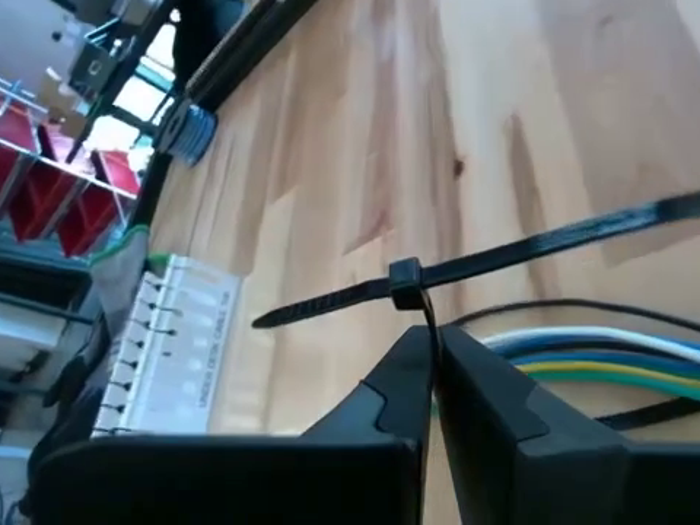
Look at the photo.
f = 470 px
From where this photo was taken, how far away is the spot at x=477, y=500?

about 7.2 cm

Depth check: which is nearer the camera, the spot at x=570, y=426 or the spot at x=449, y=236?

the spot at x=570, y=426

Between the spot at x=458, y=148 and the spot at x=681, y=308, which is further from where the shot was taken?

the spot at x=458, y=148

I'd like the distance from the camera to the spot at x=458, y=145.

about 21.8 cm

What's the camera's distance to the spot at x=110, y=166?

about 374.9 cm

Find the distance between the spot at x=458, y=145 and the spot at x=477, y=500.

about 17.6 cm

